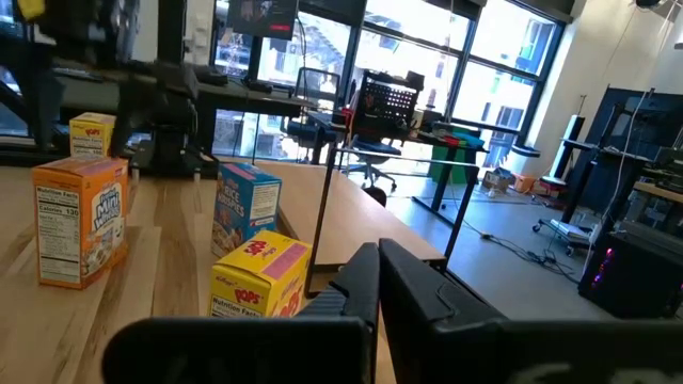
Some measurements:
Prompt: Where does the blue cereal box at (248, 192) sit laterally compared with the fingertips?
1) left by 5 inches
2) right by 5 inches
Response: 1

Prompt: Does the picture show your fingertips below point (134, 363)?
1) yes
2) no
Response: 2

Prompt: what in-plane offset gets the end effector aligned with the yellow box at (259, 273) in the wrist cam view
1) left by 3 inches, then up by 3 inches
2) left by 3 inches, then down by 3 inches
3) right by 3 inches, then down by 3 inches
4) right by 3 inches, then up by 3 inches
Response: 2

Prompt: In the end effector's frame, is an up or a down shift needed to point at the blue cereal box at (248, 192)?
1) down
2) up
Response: 1

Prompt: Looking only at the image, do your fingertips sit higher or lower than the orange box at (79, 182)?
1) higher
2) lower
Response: 2

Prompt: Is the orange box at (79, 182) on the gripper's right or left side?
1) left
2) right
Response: 1

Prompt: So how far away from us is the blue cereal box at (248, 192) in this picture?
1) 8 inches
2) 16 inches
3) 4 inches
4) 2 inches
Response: 2

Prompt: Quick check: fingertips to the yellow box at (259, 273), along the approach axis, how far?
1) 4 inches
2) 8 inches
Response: 1

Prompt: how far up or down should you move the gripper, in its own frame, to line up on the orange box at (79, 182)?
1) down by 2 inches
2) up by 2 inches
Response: 1

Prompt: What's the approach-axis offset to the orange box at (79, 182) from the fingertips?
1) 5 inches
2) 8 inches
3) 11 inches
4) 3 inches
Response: 2

